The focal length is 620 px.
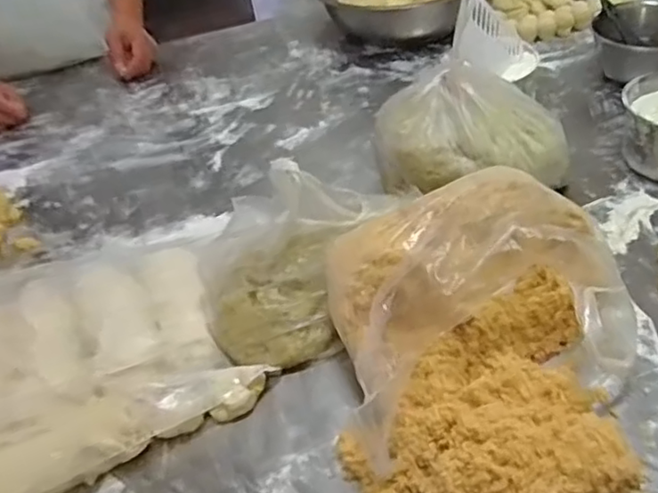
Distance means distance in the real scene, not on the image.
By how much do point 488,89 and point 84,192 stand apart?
613mm

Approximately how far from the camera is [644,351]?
0.566 m

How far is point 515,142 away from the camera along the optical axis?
0.709m

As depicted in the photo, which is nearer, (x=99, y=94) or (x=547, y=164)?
(x=547, y=164)

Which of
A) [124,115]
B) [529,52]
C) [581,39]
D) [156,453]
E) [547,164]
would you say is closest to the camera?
[156,453]

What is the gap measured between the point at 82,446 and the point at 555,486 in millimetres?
415

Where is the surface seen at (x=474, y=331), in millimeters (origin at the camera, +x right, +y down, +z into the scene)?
(142, 82, 579)

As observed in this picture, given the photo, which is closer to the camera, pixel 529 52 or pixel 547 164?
pixel 547 164

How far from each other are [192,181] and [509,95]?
486mm

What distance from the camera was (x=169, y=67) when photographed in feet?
4.254

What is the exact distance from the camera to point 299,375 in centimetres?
67.0

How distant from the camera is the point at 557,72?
0.984 metres

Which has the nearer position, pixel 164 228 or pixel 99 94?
pixel 164 228

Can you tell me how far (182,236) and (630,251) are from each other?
577mm

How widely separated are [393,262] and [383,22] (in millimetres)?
758

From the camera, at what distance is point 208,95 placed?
118.0cm

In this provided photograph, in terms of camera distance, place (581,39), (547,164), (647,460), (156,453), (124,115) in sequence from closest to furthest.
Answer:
(647,460), (156,453), (547,164), (581,39), (124,115)

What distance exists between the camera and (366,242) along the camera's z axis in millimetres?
609

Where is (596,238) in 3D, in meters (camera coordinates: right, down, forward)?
(0.271, -0.009, 0.584)

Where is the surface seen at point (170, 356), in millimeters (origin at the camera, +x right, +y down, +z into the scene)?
(-152, 113, 677)

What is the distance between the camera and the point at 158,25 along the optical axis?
2240 mm

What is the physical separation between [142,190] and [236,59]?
1.363 feet

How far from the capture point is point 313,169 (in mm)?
942
